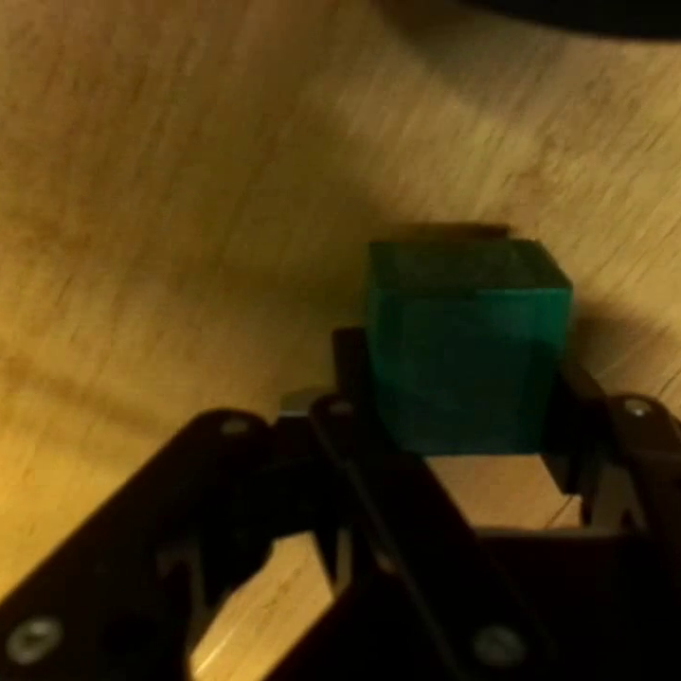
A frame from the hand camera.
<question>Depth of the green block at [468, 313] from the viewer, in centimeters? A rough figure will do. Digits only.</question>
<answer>13</answer>
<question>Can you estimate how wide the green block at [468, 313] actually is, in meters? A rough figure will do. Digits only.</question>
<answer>0.04</answer>
